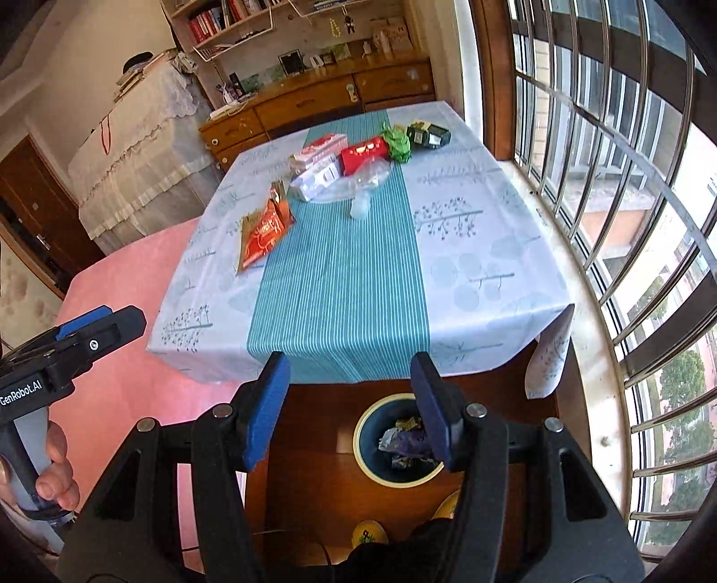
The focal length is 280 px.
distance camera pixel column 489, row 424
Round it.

0.07 metres.

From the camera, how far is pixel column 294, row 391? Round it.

0.98 metres.

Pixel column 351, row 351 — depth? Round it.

0.33 metres.

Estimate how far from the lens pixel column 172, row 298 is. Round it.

0.46 metres.

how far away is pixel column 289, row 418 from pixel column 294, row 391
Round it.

0.11 metres.

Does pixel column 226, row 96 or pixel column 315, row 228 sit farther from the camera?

Pixel column 226, row 96.

